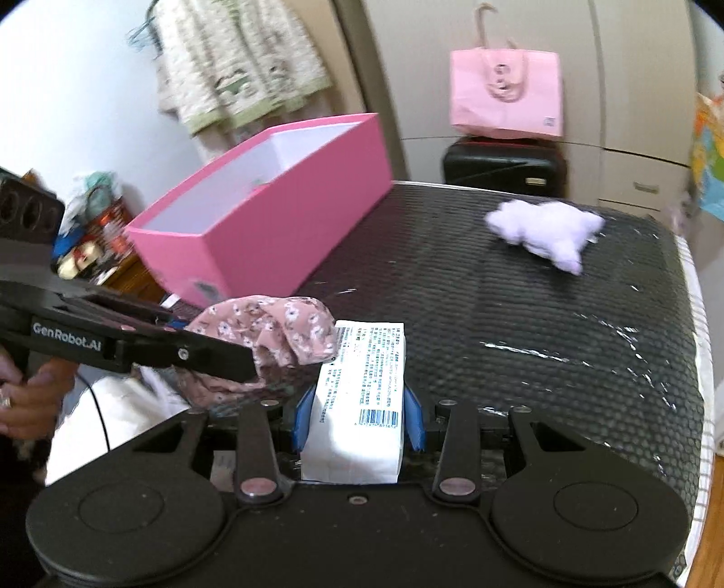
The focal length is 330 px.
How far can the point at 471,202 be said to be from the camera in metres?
0.374

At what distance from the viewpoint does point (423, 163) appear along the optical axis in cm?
111.1

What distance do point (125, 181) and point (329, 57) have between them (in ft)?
3.363

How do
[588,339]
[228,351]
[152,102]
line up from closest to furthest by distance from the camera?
[228,351]
[588,339]
[152,102]

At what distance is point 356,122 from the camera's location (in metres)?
0.397

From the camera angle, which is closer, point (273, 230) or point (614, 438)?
point (614, 438)

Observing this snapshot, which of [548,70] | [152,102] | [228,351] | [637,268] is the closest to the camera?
[228,351]

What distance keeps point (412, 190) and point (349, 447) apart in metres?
0.387

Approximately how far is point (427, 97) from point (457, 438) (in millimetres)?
1137

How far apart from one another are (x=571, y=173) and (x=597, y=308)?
0.939m

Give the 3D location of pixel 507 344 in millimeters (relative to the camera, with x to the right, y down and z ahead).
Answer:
(109, 22, 228)

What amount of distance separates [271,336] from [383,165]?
0.336m

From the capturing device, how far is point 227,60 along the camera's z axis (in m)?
0.786

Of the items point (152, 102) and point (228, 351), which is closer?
point (228, 351)

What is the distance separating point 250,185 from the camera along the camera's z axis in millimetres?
482

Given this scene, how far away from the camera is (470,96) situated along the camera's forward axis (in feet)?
2.490

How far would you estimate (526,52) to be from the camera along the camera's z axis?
24.24 inches

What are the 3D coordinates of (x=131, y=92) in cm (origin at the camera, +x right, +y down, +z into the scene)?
(-101.8, -99.9, 101.6)

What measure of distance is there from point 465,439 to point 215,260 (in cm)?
23.2

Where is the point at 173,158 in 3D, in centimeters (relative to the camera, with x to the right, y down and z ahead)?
(-88.2, -74.8, 133.0)

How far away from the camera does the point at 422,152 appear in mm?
1079

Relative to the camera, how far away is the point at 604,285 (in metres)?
0.235

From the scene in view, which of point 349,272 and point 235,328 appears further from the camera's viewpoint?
point 349,272
